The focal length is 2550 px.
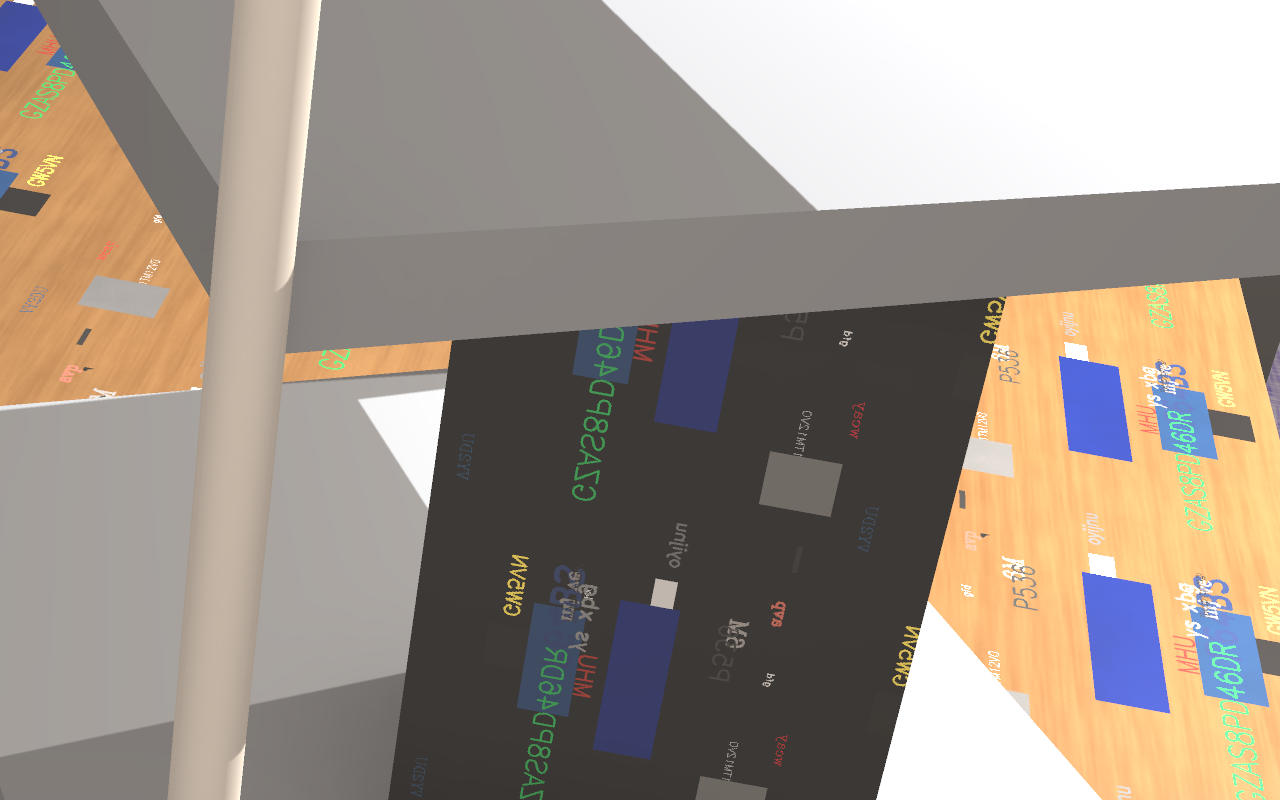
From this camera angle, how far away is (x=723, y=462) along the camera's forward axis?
461mm

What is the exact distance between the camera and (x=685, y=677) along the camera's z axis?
48.4 centimetres

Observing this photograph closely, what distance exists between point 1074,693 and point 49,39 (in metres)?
0.67

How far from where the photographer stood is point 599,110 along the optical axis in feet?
1.26

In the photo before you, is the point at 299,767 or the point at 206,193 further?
the point at 299,767

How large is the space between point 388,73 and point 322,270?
58 millimetres

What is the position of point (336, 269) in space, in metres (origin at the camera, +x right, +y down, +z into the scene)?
(-0.040, -0.017, 0.337)

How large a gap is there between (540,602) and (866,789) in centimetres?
7.4

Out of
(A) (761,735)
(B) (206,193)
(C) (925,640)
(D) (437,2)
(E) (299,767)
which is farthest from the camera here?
(C) (925,640)

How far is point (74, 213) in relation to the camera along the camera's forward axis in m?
1.17

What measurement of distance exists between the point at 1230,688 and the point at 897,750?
17.53 inches

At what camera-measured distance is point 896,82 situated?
0.41 meters

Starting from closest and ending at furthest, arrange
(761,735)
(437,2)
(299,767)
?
(437,2) < (761,735) < (299,767)

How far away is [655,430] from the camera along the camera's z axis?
459 mm

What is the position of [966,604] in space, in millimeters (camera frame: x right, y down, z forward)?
(128, 80, 1003)

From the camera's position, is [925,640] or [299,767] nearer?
[299,767]

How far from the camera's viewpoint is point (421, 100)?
37.7 cm

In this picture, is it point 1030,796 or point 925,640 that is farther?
point 925,640

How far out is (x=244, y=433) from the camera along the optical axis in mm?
338

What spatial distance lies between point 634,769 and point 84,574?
15.4 centimetres

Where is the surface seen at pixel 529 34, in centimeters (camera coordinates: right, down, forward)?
(-1.8, -5.8, 40.6)

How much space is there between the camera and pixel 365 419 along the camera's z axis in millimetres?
658
